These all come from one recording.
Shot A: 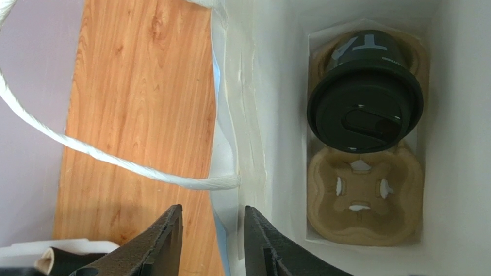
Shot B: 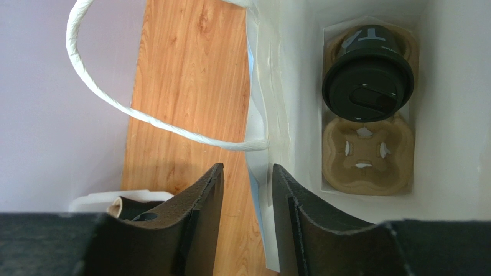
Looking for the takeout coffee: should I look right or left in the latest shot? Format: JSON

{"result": "right"}

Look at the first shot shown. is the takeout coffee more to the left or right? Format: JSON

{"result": "right"}

